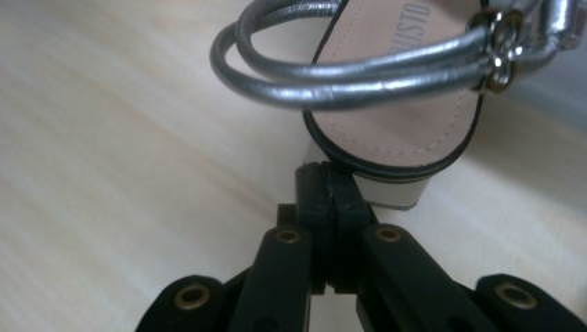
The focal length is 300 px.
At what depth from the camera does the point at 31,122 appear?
0.19m

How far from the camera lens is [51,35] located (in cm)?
20.4

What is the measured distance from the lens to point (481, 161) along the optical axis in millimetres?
150

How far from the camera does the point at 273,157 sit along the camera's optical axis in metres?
0.17

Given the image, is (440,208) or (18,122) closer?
(440,208)

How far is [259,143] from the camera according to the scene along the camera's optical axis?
0.550 ft

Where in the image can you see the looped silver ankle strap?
(346, 76)

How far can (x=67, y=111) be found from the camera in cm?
19.1

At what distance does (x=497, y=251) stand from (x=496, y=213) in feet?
0.06

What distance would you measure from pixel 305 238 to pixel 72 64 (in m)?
0.21

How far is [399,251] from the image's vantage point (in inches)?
2.58

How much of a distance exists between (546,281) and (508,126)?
7.4 cm

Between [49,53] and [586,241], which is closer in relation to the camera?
[586,241]

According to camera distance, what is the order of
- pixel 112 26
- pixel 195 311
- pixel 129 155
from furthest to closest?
pixel 112 26 > pixel 129 155 > pixel 195 311

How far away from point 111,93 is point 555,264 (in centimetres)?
25.7

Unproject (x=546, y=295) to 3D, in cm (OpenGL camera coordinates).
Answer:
(4.6, -2.4, -5.5)

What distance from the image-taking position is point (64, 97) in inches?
7.61

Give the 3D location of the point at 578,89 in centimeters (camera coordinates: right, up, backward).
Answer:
(13.0, 3.5, -13.7)
